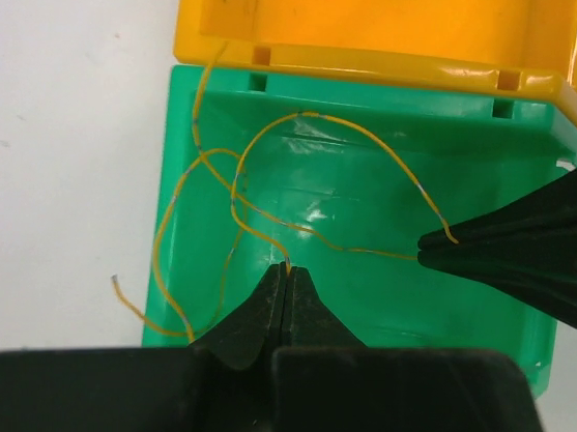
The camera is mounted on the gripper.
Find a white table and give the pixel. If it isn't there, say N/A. x=54, y=130
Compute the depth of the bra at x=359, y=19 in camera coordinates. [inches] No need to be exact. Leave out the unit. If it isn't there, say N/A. N/A
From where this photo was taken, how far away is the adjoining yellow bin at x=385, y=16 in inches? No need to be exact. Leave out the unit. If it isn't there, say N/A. 9
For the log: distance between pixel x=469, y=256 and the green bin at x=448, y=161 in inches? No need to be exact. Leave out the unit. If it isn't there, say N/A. 3
